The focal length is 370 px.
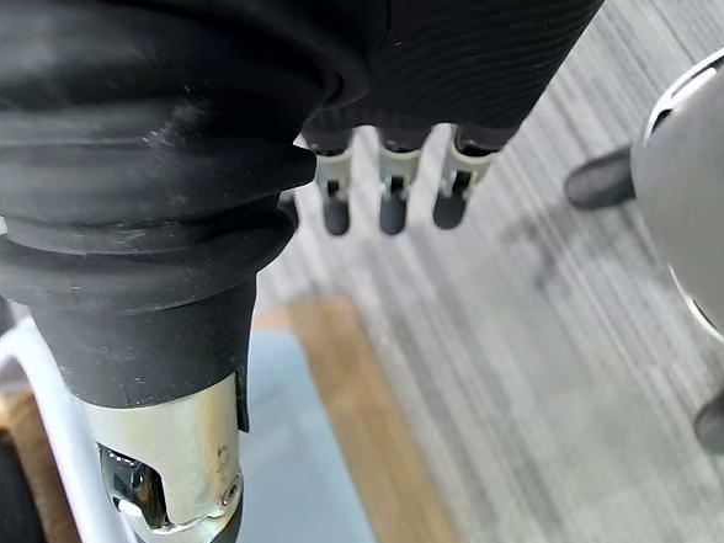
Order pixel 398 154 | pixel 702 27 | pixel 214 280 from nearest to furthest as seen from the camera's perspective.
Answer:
1. pixel 214 280
2. pixel 398 154
3. pixel 702 27

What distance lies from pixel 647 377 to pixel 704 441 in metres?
0.101

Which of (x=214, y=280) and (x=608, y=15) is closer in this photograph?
(x=214, y=280)

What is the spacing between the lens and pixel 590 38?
0.533 metres

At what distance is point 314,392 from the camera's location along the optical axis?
0.635 m

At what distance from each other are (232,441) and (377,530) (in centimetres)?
65.4

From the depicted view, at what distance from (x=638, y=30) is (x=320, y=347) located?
2.203 ft

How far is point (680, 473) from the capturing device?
0.517 m

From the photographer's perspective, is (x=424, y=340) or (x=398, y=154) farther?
(x=424, y=340)

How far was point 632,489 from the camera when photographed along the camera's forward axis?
1.773 feet

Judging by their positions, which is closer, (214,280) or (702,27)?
(214,280)

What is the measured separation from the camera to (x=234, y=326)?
72mm

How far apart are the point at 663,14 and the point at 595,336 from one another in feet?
1.426

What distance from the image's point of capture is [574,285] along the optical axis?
0.556 meters

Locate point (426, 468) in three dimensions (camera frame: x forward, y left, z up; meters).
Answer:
(0.673, -0.117, -0.358)

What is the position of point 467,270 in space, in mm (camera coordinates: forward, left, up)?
(614, -170, 1)

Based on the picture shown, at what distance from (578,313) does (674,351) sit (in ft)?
0.395

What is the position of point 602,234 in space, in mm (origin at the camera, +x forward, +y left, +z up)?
(540, -335, 51)

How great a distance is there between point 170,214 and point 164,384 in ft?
0.111

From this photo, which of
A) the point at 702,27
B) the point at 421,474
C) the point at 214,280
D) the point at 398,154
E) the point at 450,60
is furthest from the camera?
the point at 421,474

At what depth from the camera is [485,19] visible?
0.233 ft

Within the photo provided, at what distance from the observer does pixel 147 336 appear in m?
0.061

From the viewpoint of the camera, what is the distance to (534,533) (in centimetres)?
60.0
